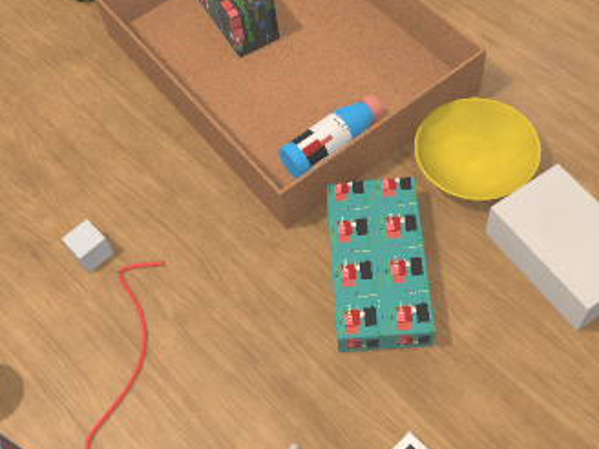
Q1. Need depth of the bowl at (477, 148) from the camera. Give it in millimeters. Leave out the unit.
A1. 968

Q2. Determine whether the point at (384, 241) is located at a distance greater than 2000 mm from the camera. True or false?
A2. false

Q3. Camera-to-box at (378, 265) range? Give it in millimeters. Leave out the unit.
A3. 866

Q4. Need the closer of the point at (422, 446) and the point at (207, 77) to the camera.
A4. point at (422, 446)

